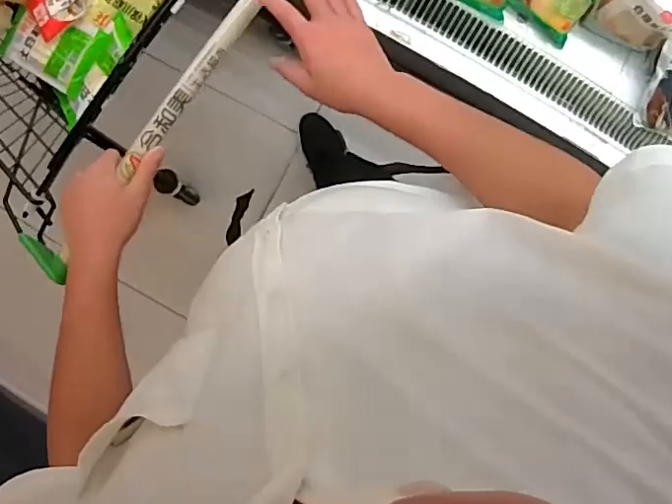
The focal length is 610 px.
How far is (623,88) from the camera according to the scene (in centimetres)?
116.5

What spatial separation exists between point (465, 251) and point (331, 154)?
129.1cm

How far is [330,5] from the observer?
2.088 ft

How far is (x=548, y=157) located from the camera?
1.971 ft

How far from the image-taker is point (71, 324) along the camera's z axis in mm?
583

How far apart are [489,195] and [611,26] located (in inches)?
29.28

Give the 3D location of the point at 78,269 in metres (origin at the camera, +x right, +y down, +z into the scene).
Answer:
(-0.278, 0.026, 0.625)

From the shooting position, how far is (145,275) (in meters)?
1.716

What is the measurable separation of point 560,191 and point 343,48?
280 mm

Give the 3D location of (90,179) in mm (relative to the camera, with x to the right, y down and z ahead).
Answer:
(-298, -81, 695)

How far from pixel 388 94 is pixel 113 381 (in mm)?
404

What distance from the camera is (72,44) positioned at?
112.5cm

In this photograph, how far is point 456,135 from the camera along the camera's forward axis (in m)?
0.603

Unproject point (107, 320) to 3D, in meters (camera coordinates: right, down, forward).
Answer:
(-0.237, 0.077, 0.606)

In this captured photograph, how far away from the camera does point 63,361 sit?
0.556 metres

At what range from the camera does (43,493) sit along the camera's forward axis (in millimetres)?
350
